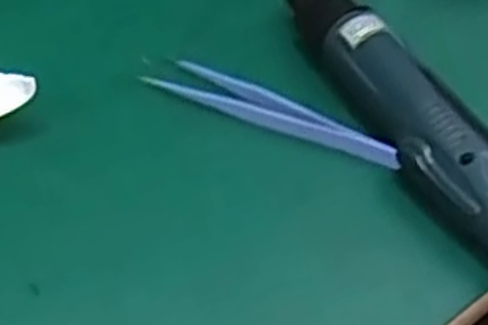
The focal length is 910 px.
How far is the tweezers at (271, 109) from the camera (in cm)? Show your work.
Edge pixels: (144, 76), (399, 165)
True size parallel to the image plane ≈ 12.8 cm
Size in the image = √((399 - 144)² + (165 - 76)²) = 270 px
Distance from the camera = focal length · true size / size in the image = 910 · 12.8 / 270 = 43.1 cm
